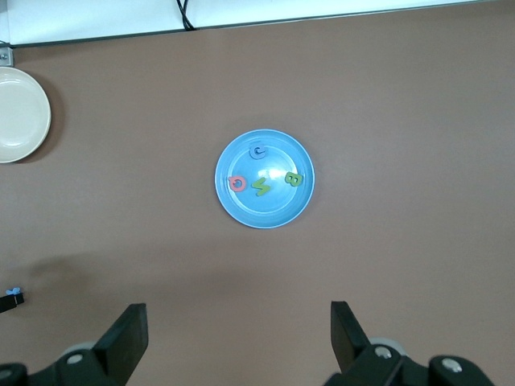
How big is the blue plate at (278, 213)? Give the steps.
True span ≈ 20.2 cm
Opposite edges: (229, 214), (300, 143)
Span in the image = √((300 − 229)² + (214 − 143)²) = 100 px
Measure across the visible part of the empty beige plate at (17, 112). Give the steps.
True span ≈ 17.7 cm
Opposite edges: (25, 73), (25, 157)
Span in the image = 157 − 73 = 84 px
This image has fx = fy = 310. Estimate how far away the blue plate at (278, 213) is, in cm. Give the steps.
Depth = focal length × true span / span in the image = 310 × 20.2 / 100 = 62.6 cm
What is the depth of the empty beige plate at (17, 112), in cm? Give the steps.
Depth = focal length × true span / span in the image = 310 × 17.7 / 84 = 65.3 cm
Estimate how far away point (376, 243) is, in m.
0.636
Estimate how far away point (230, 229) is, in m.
0.644
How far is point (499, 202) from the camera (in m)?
0.631
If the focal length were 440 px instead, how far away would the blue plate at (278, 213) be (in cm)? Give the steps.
Depth = focal length × true span / span in the image = 440 × 20.2 / 100 = 88.9 cm
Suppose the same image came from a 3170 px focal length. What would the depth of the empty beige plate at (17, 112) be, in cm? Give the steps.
Depth = focal length × true span / span in the image = 3170 × 17.7 / 84 = 668.0 cm
